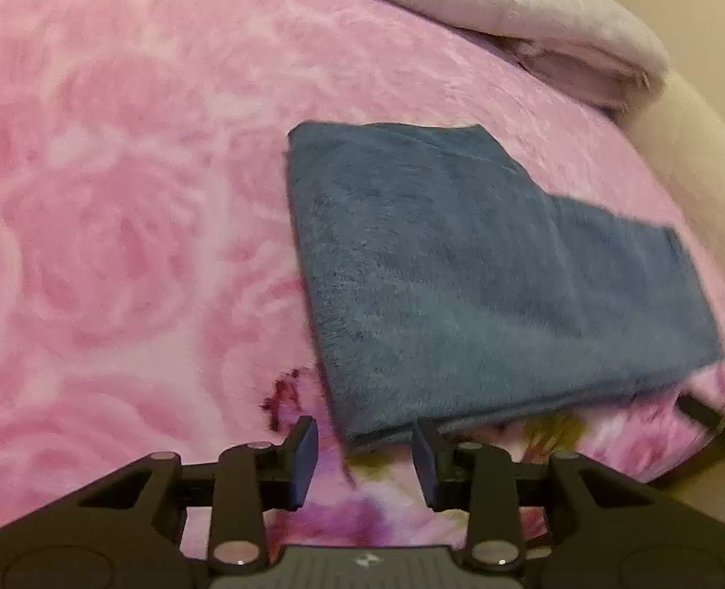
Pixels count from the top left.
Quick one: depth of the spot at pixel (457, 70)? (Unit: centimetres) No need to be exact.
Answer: 63cm
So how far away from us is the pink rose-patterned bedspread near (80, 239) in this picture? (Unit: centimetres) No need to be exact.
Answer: 19cm
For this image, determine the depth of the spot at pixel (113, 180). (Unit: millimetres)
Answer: 223mm
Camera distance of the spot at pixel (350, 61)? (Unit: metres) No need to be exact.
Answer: 0.47m
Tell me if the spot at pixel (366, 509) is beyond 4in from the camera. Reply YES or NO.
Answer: YES
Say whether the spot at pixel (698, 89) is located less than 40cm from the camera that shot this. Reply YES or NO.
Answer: NO
